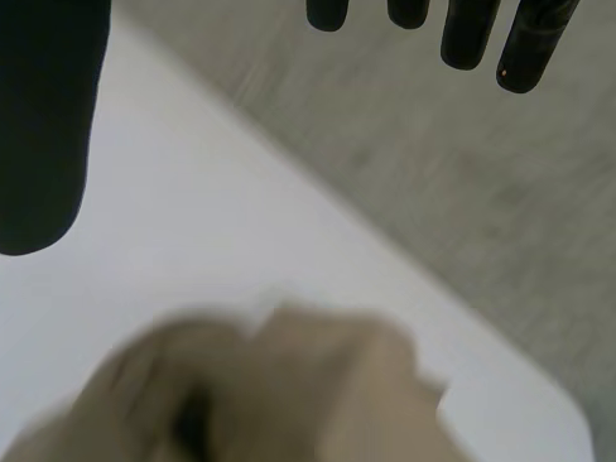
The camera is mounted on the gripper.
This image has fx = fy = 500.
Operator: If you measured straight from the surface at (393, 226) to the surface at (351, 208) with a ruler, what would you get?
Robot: 5.7 cm.
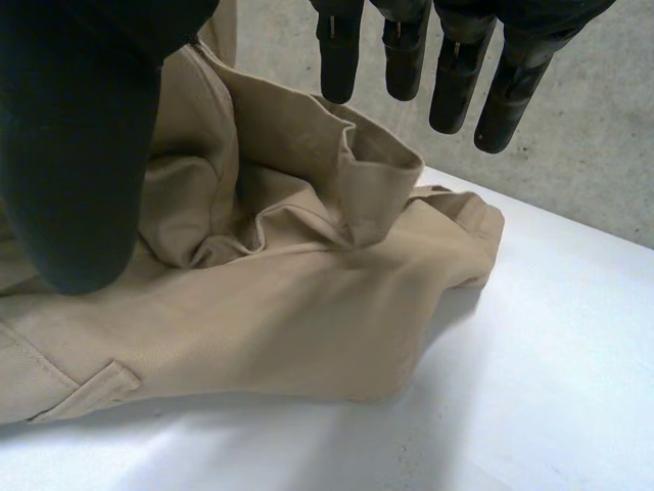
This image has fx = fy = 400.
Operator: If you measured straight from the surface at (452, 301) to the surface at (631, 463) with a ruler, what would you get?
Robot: 14.4 cm.
